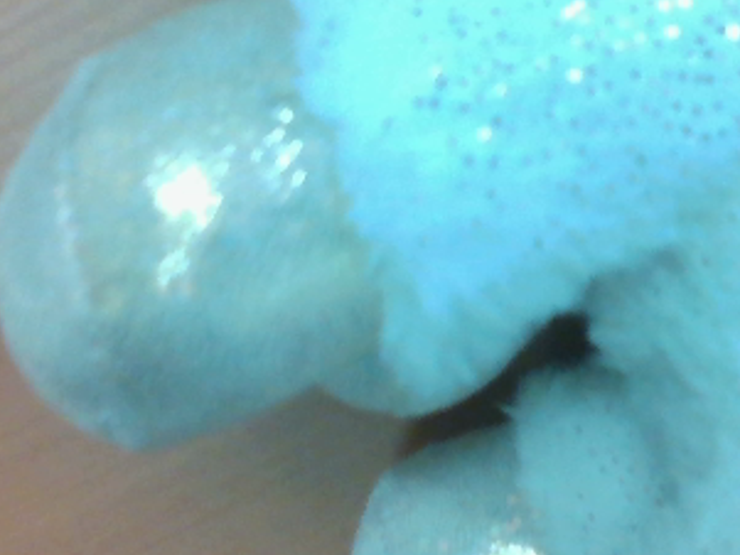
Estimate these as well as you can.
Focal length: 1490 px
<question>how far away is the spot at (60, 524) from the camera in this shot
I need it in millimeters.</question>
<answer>170</answer>
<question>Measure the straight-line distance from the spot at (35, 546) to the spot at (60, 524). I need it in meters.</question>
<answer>0.004</answer>
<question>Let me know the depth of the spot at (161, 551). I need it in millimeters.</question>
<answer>170</answer>
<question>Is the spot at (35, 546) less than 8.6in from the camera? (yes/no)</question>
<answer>Yes.</answer>
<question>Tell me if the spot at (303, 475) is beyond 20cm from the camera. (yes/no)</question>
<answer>No.</answer>
